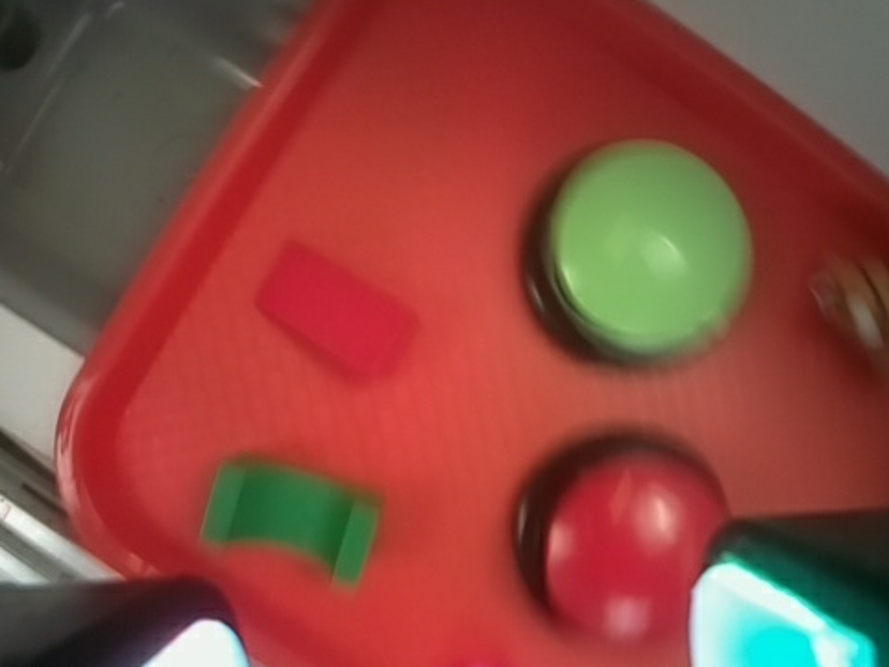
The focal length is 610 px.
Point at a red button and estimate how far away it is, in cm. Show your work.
Pixel: (634, 523)
Opposite edges: (596, 632), (662, 455)
Size in the image = sqrt((662 - 596)**2 + (632 - 455)**2) = 189 px
True size ~ 7.3 cm
Depth = focal length * true size / size in the image = 610 * 7.3 / 189 = 23.6 cm
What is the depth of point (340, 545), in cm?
23.4
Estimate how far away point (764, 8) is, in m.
0.243
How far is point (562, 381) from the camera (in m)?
0.252
